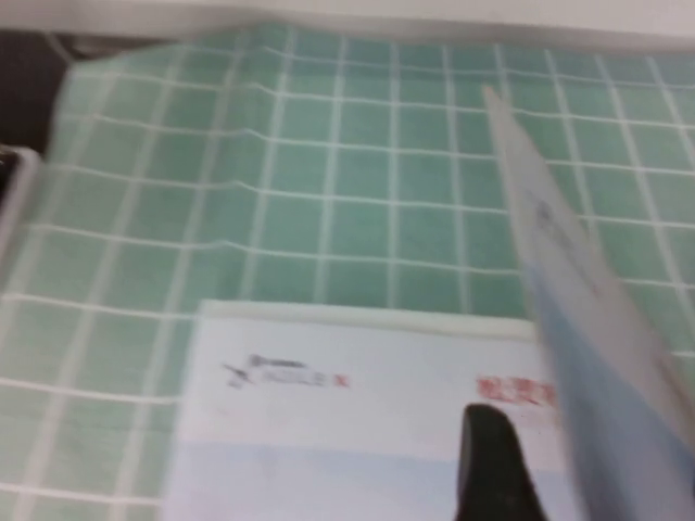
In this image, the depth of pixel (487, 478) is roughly 86mm.
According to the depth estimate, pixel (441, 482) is 275mm from the camera.
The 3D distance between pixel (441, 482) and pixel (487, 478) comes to 201mm.
